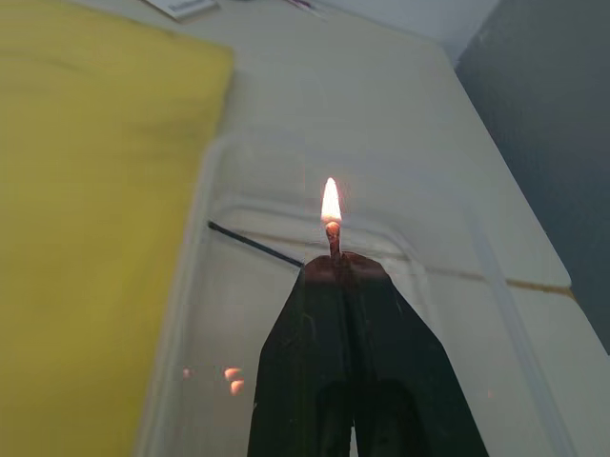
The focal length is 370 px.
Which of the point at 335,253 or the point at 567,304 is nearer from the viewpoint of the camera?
the point at 335,253

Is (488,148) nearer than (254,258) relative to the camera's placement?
No

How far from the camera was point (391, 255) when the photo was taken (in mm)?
248

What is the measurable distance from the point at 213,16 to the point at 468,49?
0.366 metres

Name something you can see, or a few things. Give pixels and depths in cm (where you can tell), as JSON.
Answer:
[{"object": "spent dark match", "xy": [255, 246], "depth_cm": 21.4}, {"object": "clear tray", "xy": [477, 285]}]

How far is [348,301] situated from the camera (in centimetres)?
7.5

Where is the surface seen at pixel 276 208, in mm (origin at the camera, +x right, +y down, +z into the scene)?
(-16, -11, 238)

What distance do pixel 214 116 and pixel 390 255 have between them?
0.151 meters

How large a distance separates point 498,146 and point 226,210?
1.253ft

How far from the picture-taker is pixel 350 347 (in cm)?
6.8

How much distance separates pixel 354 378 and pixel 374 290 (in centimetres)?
1.8

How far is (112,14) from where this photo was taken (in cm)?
32.1

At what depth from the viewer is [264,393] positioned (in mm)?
60

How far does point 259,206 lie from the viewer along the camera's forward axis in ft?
0.766

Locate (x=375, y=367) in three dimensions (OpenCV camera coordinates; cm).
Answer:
(1.2, 2.3, 6.1)

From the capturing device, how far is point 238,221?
0.219m

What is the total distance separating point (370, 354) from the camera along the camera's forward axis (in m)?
0.063
